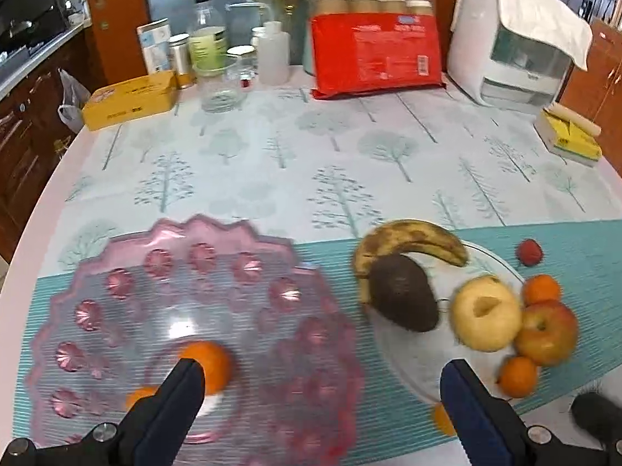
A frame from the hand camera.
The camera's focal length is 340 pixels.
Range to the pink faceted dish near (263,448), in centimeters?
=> 23.3 cm
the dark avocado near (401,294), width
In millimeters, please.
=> 56 mm
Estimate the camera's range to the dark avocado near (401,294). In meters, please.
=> 0.288 m
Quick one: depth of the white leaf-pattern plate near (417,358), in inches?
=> 11.9 in
